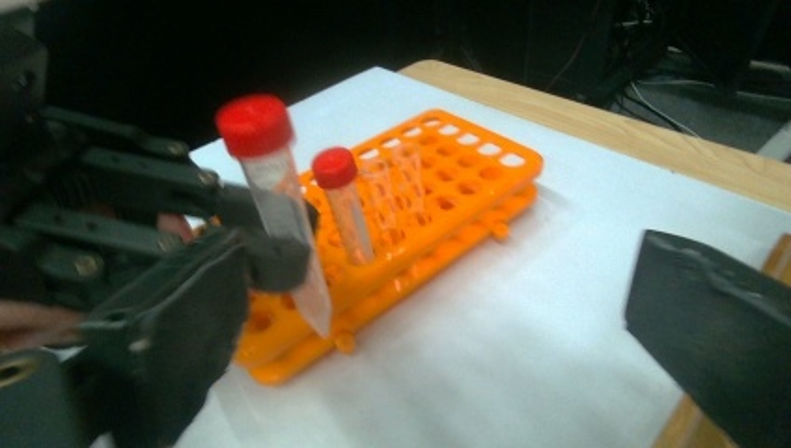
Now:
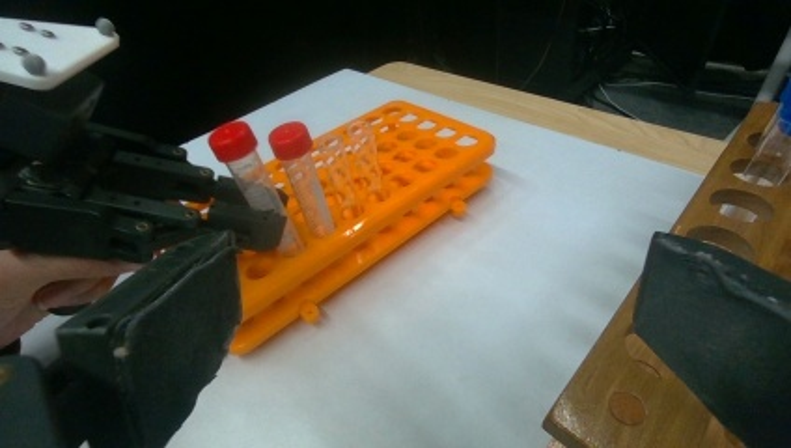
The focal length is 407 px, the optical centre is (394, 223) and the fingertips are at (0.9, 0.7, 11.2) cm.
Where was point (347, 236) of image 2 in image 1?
[387, 263]
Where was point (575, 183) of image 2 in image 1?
[626, 208]
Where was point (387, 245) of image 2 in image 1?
[426, 271]
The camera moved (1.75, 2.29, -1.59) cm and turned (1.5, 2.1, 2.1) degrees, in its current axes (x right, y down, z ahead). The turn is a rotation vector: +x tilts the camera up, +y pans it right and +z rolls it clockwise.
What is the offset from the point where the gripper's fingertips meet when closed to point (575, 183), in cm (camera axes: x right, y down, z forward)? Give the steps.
Match in image 1: (626, 208)
Lens distortion: small
With the camera's turn undone = (626, 208) rotated by (-1.5, -2.1, -2.1) degrees = (606, 211)
Parallax in x = 606 - 575 = 31 px
Pixels from centre = 606 - 394 = 212 px
Depth = (focal length * move right - pixels from centre * move ahead) / parallax = (407 * 1.75 - 212 * (-1.59)) / 31 = (712.25 - (-337.08)) / 31 = 1049.33 / 31 = 33.8 cm
Right of the camera = (x - centre x) * depth / focal length = (575 - 394) * 33.8 / 407 = 15.0 cm
Down from the camera = (y - centre y) * depth / focal length = (183 - 223) * 33.8 / 407 = -3.3 cm
Offset = (right, down, depth) - fingertips = (15.0, -3.3, 33.8) - (0.9, 0.7, 11.2) = (14.1, -4.0, 22.6) cm
Would closing now pinch that exact spot? no
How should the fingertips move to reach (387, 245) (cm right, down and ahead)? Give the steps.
Match in image 1: (426, 271)
Lens distortion: small
With the camera's turn undone = (426, 271) rotated by (-1.5, -2.1, -2.1) degrees = (413, 281)
Parallax in y = 281 - 245 = 36 px
Pixels from centre = 281 - 223 = 58 px
Depth = (focal length * move down - pixels from centre * move ahead) / parallax = (407 * 2.29 - 58 * (-1.59)) / 36 = (932.03 - (-92.22)) / 36 = 1024.25 / 36 = 28.5 cm
Right of the camera = (x - centre x) * depth / focal length = (387 - 394) * 28.5 / 407 = -0.5 cm
Down from the camera = (y - centre y) * depth / focal length = (245 - 223) * 28.5 / 407 = 1.5 cm
Offset = (right, down, depth) - fingertips = (-0.5, 1.5, 28.5) - (0.9, 0.7, 11.2) = (-1.4, 0.8, 17.3) cm
Would closing now pinch that exact spot? no
